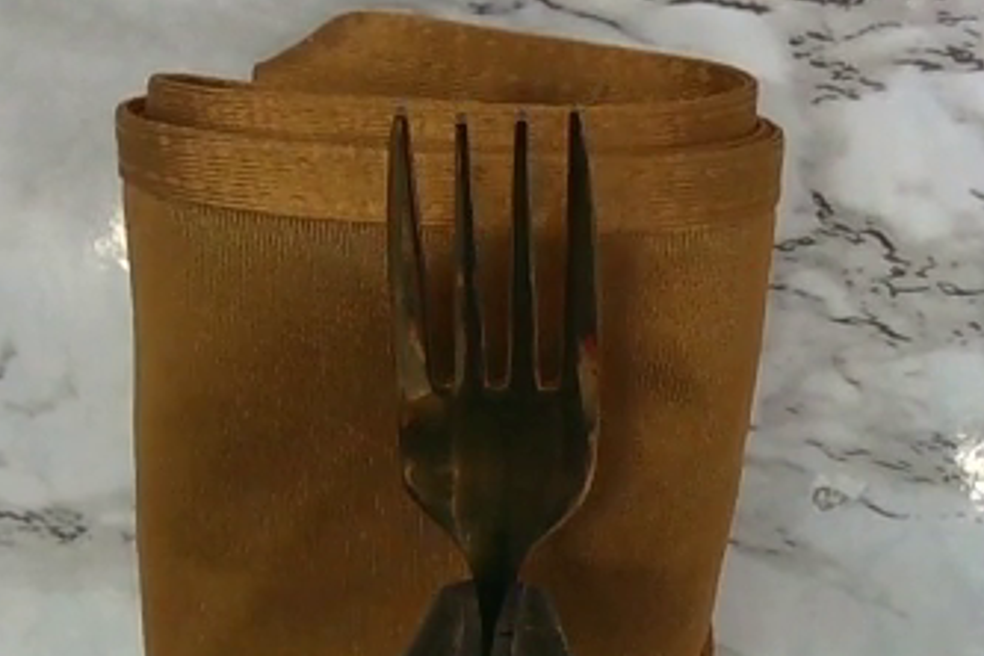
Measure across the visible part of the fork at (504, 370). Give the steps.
Physical size ~ 2.3 cm
Opposite edges: (397, 370), (598, 370)
Size in the image = 598 - 397 = 201 px
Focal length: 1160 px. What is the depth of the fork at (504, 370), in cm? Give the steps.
Depth = focal length * physical size / size in the image = 1160 * 2.3 / 201 = 13.3 cm
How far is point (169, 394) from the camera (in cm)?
15.3
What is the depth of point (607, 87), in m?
0.14
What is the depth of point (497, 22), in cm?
15.4
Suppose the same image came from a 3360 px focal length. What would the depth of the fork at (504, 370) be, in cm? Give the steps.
Depth = focal length * physical size / size in the image = 3360 * 2.3 / 201 = 38.4 cm
